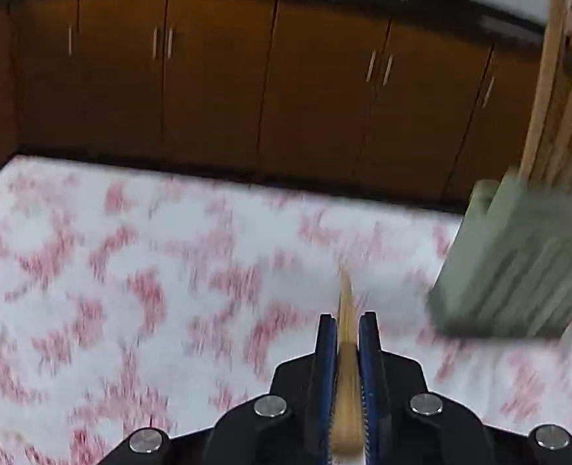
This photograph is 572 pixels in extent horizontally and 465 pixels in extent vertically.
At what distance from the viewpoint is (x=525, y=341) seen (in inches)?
11.39

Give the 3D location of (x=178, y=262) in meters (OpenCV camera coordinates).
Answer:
(-0.088, 0.024, 0.324)

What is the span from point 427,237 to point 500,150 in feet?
4.16

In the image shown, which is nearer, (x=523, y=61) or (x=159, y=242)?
(x=159, y=242)

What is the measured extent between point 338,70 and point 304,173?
42.9cm

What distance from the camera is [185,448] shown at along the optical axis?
0.07m

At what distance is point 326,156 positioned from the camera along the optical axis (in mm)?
1504

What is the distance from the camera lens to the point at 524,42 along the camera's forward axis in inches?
44.66

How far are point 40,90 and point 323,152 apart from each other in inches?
48.37

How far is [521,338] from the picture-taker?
28.8 centimetres

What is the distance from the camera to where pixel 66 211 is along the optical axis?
0.35m

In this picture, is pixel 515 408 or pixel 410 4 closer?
pixel 515 408

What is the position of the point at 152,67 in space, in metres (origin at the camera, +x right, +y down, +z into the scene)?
(-0.502, -0.584, 1.331)

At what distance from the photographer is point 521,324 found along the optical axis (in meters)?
0.28

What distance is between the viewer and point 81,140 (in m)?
1.54

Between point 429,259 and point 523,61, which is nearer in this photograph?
point 429,259

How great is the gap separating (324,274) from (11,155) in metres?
1.80
